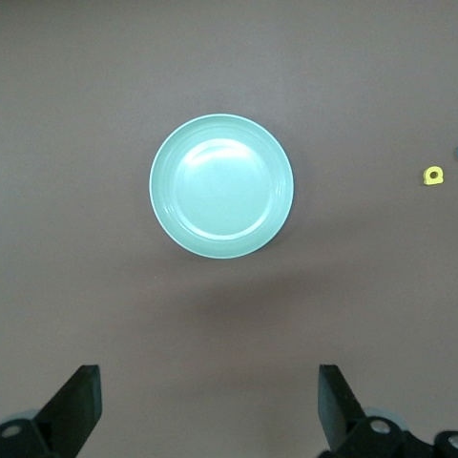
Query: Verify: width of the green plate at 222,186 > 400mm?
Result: No
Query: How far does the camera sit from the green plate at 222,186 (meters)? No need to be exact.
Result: I'd say 0.53m.
